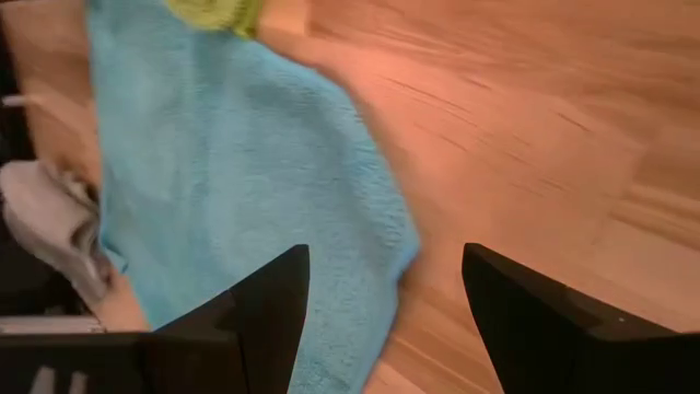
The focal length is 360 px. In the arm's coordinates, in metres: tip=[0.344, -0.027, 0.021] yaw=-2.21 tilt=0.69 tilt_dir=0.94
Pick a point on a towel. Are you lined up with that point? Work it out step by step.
Towel: at (246, 174)
Spot straight below the gripper: (438, 227)
Gap right in the image ≈ -0.109 m
Gap up in the image ≈ 0.001 m
Image right, in the arm's axes = (cos(yaw), sin(yaw)) = (cos(-2.21), sin(-2.21)) = (-0.597, -0.803)
Image up, in the arm's axes = (-sin(yaw), cos(yaw)) = (0.803, -0.597)
Move = gap right * image right + gap up * image up = -0.109 * (-0.597, -0.803) + 0.001 * (0.803, -0.597) = (0.066, 0.087) m
Goal = tip + move = (0.344, -0.027) + (0.066, 0.087) = (0.410, 0.060) m
Distance to move = sqrt(0.066^2 + 0.087^2) = 0.109 m
Lined up (within 0.02 m)? 0.109 >= 0.02, so no
